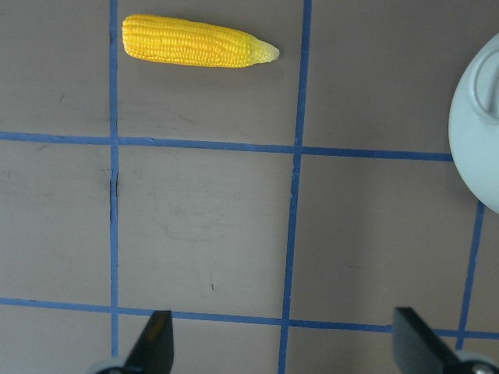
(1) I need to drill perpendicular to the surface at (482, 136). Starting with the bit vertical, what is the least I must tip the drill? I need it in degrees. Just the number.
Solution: 82
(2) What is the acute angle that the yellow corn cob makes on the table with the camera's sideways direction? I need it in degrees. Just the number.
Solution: 7
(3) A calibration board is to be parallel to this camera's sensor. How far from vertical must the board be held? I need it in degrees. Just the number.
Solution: 81
